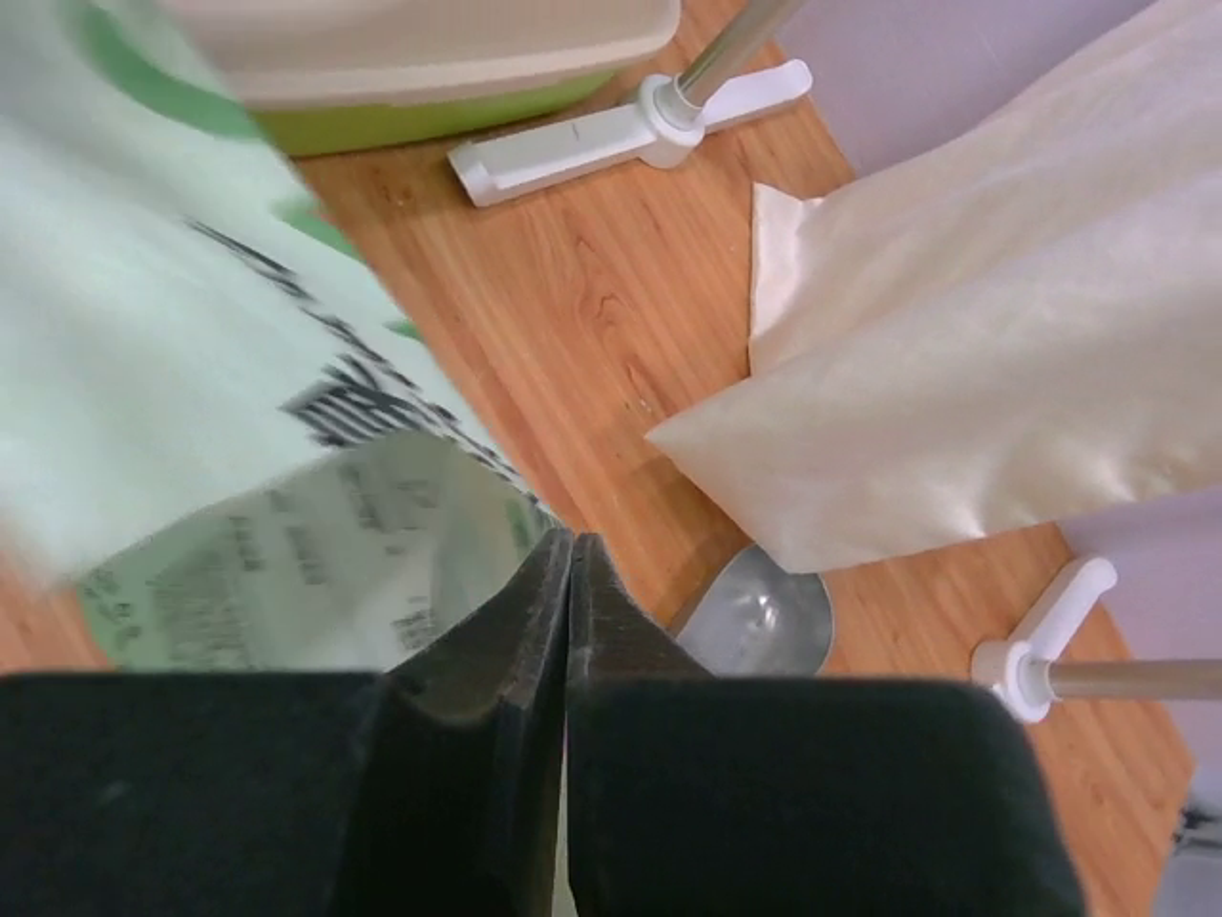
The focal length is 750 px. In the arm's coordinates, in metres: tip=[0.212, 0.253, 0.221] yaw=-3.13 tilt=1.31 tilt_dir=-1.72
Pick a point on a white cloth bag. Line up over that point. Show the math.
White cloth bag: pixel (986, 325)
Where the gripper would land: (328, 662)
Offset right in the image ≈ 0.163 m
Offset up in the image ≈ 0.105 m
Image right, in the arm's axes = (cos(yaw), sin(yaw)) = (cos(-3.13), sin(-3.13)) = (-1.000, -0.012)
Image up, in the arm's axes = (-sin(yaw), cos(yaw)) = (0.012, -1.000)
Move = offset right × image right + offset up × image up = 0.163 × (-1.000, -0.012) + 0.105 × (0.012, -1.000) = (-0.162, -0.107) m
New position = tip + move = (0.212, 0.253) + (-0.162, -0.107) = (0.050, 0.146) m
Distance to move = √((-0.162)² + (-0.107)²) = 0.194 m
Lined up before moving (within 0.02 m)? 0.194 ≥ 0.02, so no
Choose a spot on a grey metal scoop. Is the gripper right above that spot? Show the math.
Grey metal scoop: pixel (760, 621)
Where the gripper would land: (328, 662)
Offset right in the image ≈ 0.236 m
Offset up in the image ≈ 0.038 m
Image right, in the arm's axes = (cos(yaw), sin(yaw)) = (cos(-3.13), sin(-3.13)) = (-1.000, -0.012)
Image up, in the arm's axes = (-sin(yaw), cos(yaw)) = (0.012, -1.000)
Move = offset right × image right + offset up × image up = 0.236 × (-1.000, -0.012) + 0.038 × (0.012, -1.000) = (-0.236, -0.041) m
New position = tip + move = (0.212, 0.253) + (-0.236, -0.041) = (-0.024, 0.212) m
Distance to move = √((-0.236)² + (-0.041)²) = 0.240 m
Lined up (within 0.02 m)? 0.240 ≥ 0.02, so no
